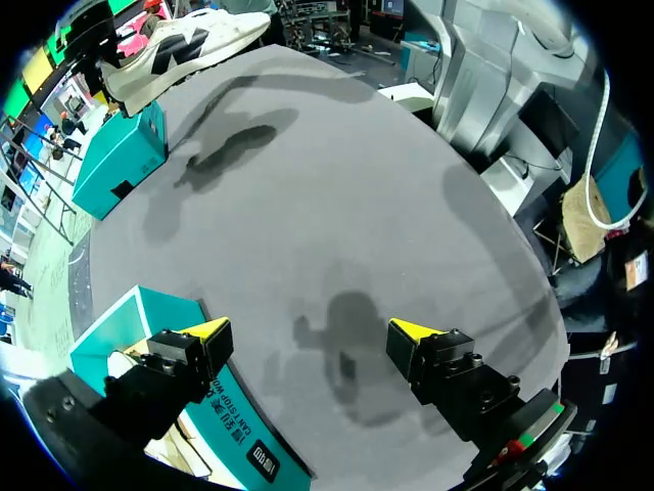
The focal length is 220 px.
From where this photo was taken, how far away is pixel (268, 405)?
A) 48 cm
B) 25 cm
C) 92 cm
D) 175 cm
B)
Please tell me the depth of pixel (320, 419) as seen from the camera.
A) 11 cm
B) 24 cm
B)
how far away is pixel (304, 398) from the camera in this shot
A) 13 cm
B) 26 cm
B)
How far does pixel (340, 91) lie from the point of view of this shot?
A) 49 cm
B) 25 cm
A)
